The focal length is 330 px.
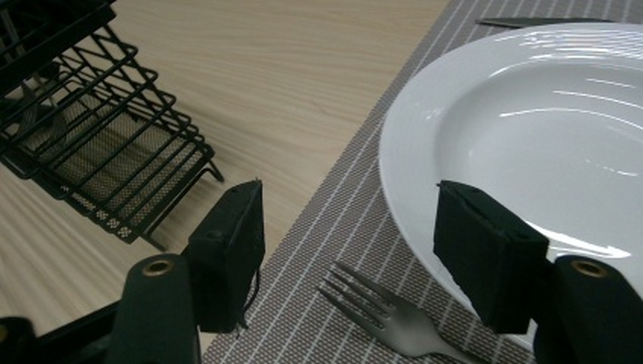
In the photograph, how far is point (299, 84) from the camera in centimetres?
29.8

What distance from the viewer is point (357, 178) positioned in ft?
0.734

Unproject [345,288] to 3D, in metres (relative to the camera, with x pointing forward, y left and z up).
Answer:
(0.182, -0.013, -0.059)

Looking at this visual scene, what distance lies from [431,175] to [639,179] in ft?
0.370

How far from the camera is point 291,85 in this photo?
0.300 meters

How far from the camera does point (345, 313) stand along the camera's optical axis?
17.1 centimetres

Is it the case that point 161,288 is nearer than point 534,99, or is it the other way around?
point 161,288

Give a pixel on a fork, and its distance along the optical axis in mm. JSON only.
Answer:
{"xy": [387, 314], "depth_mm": 163}

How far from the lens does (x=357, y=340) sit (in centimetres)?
16.5

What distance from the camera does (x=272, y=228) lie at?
0.707 ft

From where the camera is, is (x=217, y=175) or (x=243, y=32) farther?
(x=243, y=32)

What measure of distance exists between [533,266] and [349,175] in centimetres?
16.2

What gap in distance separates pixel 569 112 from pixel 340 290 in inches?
7.19

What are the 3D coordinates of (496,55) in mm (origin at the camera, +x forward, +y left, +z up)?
(217, -116, 84)

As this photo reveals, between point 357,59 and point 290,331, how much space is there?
9.23 inches

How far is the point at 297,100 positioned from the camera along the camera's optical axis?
0.934 feet

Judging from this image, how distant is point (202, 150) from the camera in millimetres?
220
